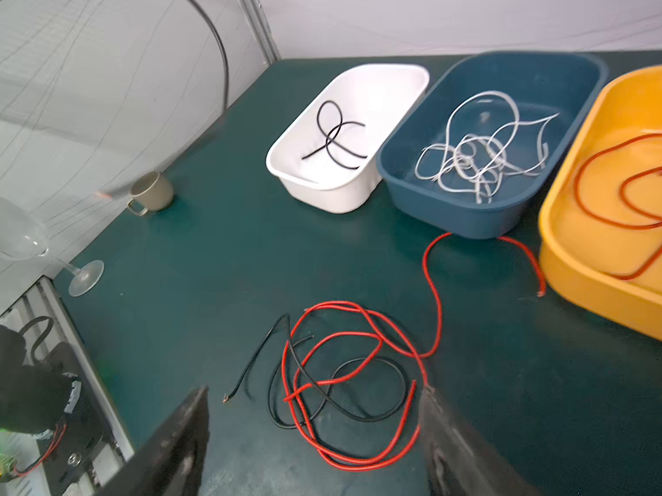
Between the spot at pixel x=117, y=116 and the spot at pixel x=34, y=234, the more distant from the lens is the spot at pixel x=117, y=116.
The estimated distance from the spot at pixel x=26, y=122 to the spot at pixel x=117, y=116 is 14.2cm.
The camera is separated from the spot at pixel x=26, y=122 by 46.3cm.
From the lens, the spot at pixel x=247, y=209 is about 47.2cm away.
The spot at pixel x=65, y=105 and the spot at pixel x=301, y=90 sit about 45.5cm from each other.
The spot at pixel x=65, y=105 appears at a camera distance of 49.5cm.
Given the spot at pixel x=301, y=90 and the spot at pixel x=591, y=263, the farther one from the lens is the spot at pixel x=301, y=90.
